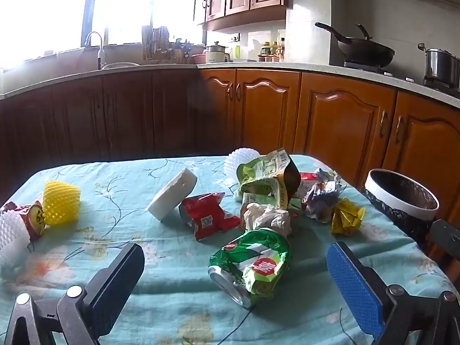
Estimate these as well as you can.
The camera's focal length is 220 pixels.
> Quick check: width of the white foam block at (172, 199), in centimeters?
Around 3.5 cm
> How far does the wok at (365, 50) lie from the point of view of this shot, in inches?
Around 32.5 in
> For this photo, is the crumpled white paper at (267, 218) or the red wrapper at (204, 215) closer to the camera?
The crumpled white paper
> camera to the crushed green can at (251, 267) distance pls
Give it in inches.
Around 9.0 in
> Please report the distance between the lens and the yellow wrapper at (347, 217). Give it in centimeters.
Around 31.1 cm
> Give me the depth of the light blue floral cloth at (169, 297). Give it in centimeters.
Around 21.8 cm
